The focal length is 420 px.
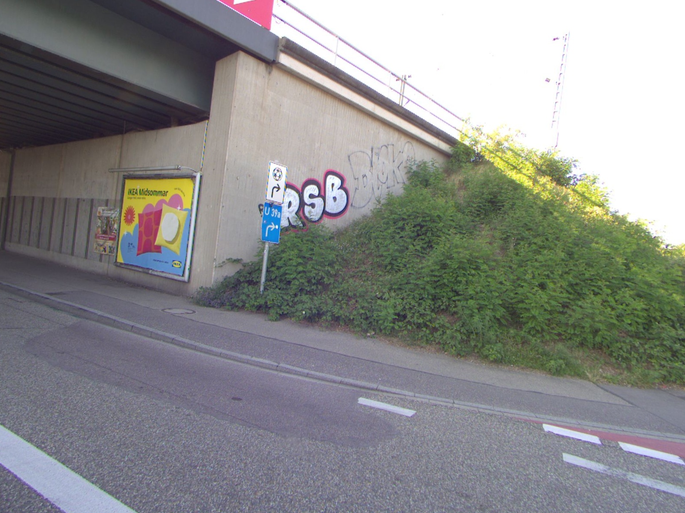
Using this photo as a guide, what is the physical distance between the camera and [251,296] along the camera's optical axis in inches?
380

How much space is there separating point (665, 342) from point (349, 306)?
611 cm

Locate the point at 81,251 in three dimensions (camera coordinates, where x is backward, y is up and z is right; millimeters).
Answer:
(-14552, 152, -9115)

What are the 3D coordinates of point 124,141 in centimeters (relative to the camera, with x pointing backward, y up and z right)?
(-1337, 351, -694)

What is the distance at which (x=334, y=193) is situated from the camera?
13.2 metres

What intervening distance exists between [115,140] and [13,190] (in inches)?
354

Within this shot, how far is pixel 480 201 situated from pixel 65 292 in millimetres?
11241

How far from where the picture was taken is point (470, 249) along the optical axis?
965 cm

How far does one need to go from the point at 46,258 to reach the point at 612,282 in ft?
61.5

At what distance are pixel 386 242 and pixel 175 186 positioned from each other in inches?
231

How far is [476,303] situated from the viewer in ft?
27.0

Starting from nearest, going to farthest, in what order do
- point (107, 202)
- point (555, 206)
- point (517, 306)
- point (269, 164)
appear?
point (517, 306) < point (269, 164) < point (555, 206) < point (107, 202)

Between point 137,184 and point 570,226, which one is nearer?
point 570,226

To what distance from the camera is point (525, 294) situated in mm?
8491

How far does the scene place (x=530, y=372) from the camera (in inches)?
295

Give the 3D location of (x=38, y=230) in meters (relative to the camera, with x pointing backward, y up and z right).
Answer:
(-16.76, 1.01, -12.27)

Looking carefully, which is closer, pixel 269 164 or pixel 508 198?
pixel 269 164

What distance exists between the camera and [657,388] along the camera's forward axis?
751 centimetres

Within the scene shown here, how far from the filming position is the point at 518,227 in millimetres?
10657

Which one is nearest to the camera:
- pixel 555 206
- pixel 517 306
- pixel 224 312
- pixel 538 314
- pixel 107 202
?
pixel 538 314

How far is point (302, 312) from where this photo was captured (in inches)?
340

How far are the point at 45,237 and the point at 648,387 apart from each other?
63.9ft

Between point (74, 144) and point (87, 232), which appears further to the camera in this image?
point (74, 144)
